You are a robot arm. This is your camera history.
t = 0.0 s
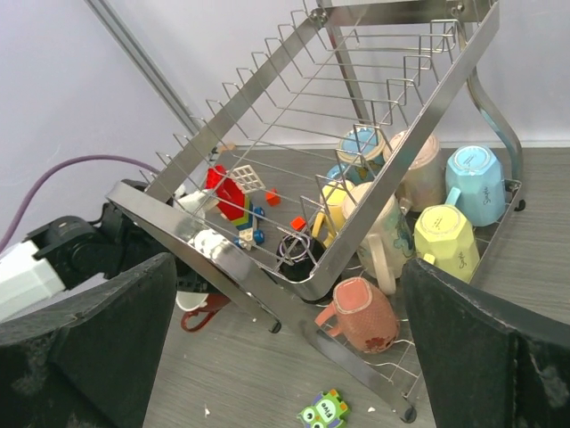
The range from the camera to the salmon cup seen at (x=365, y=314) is 48.3 cm.
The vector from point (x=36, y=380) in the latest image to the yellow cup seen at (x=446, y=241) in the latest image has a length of 47.9 cm.
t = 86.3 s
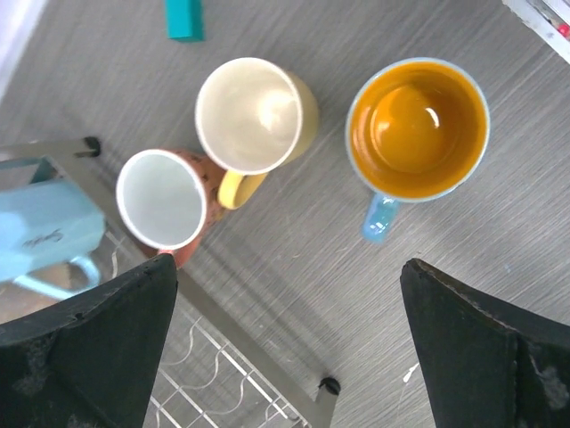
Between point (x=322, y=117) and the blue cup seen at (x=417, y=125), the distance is 8.7 cm.
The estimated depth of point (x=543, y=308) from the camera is 33.9 cm.
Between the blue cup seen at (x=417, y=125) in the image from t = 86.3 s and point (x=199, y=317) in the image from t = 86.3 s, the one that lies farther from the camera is point (x=199, y=317) in the image from t = 86.3 s.
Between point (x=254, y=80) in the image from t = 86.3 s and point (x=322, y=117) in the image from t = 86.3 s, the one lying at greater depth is point (x=322, y=117) in the image from t = 86.3 s.
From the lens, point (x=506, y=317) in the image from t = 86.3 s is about 8.4 cm away.
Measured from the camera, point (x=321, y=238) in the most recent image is 38.9 cm away.
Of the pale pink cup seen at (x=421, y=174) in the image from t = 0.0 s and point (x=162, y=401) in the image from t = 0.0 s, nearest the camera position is the pale pink cup seen at (x=421, y=174) in the image from t = 0.0 s.
